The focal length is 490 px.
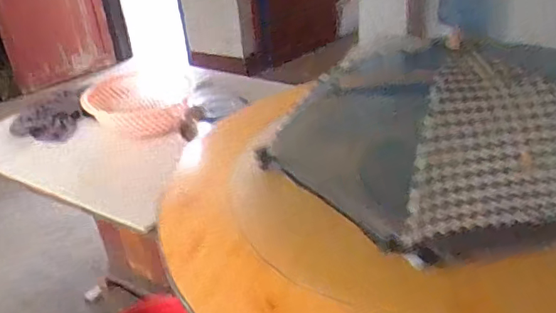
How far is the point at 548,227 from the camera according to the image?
775mm

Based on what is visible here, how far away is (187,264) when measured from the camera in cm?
80.6

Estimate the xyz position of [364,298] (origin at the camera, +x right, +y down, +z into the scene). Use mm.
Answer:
(132, 216, 752)

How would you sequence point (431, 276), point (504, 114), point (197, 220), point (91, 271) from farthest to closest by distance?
point (91, 271)
point (197, 220)
point (504, 114)
point (431, 276)

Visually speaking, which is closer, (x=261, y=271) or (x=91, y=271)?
(x=261, y=271)

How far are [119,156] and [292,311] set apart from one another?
3.011 ft

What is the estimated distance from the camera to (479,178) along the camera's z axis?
0.769 meters

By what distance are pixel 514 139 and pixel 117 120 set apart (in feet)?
3.513

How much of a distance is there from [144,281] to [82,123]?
579 mm

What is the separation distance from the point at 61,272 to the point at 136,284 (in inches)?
18.17

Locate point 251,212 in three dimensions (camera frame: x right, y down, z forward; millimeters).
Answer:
(-48, 101, 886)

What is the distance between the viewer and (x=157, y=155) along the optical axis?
1.474m

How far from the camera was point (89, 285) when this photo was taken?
1.875 meters

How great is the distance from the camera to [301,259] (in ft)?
2.652

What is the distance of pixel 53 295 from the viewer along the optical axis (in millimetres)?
1913

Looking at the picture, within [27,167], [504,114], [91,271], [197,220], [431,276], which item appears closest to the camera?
[431,276]

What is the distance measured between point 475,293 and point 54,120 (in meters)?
1.316

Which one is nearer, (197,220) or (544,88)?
(544,88)

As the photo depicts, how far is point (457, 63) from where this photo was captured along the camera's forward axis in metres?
0.875

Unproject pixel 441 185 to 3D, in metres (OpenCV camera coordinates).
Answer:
(0.254, 0.045, 0.766)

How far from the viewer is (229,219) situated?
0.885 m

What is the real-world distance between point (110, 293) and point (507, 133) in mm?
1535

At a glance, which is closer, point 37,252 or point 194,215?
point 194,215
